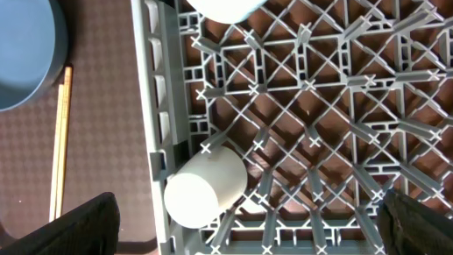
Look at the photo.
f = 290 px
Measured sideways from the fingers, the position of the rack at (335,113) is 0.108 m right.
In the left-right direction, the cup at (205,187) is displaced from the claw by 0.039 m left.
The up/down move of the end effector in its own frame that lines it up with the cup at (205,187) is 0.112 m down.
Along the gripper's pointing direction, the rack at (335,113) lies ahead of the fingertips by 0.241 m.
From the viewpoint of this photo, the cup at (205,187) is 0.277 m away.
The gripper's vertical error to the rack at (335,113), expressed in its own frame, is 0.073 m down.
